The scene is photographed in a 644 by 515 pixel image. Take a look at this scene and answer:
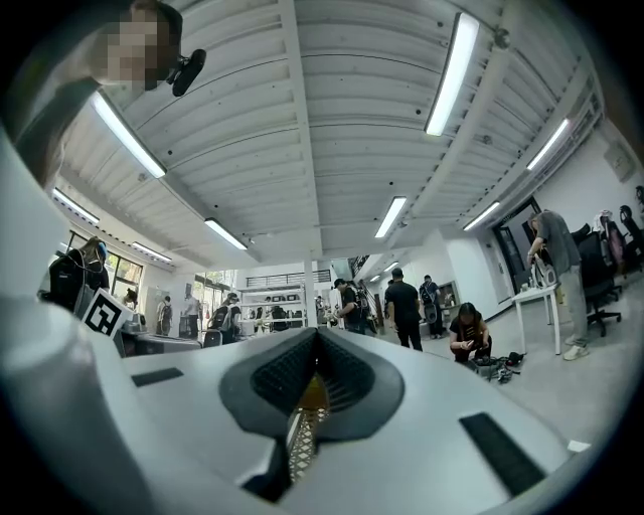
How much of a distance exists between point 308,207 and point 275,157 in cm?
110.5

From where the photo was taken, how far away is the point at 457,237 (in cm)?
330.4

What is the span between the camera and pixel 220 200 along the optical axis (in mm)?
2205

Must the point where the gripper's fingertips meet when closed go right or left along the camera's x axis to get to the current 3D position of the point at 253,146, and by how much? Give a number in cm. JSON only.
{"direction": "left", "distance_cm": 77.0}

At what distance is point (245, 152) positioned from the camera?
5.055 feet

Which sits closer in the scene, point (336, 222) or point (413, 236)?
point (336, 222)

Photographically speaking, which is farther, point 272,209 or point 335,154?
point 272,209

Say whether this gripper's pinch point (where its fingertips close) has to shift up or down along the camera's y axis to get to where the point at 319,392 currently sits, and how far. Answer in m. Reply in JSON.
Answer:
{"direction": "down", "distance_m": 0.564}

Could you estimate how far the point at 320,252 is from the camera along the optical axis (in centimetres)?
412.3

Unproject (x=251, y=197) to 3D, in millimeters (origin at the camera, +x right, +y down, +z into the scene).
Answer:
(-1103, -924, 2267)

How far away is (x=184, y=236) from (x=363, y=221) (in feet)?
13.762

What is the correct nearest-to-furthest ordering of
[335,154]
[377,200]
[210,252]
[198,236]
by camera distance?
[335,154], [377,200], [198,236], [210,252]

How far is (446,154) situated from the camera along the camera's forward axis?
5.205ft

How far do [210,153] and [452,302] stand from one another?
5417 mm

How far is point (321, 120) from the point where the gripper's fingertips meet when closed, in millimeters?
1913

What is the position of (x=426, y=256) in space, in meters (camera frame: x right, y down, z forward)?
(3.197, 0.077, 3.990)

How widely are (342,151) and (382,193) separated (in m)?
1.133

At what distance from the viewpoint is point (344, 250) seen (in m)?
4.425

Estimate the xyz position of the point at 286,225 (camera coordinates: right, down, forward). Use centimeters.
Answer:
(-68.6, -60.1, 311.6)

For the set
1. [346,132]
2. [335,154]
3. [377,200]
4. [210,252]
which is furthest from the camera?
[210,252]

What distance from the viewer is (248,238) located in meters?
3.413

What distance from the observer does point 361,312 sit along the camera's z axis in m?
2.427

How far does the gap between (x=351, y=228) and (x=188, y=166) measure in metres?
3.243

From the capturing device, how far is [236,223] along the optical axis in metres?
2.849

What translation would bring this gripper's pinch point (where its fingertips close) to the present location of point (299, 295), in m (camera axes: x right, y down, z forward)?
(-0.486, 0.973, 3.615)

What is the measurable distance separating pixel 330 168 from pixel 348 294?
2015 mm
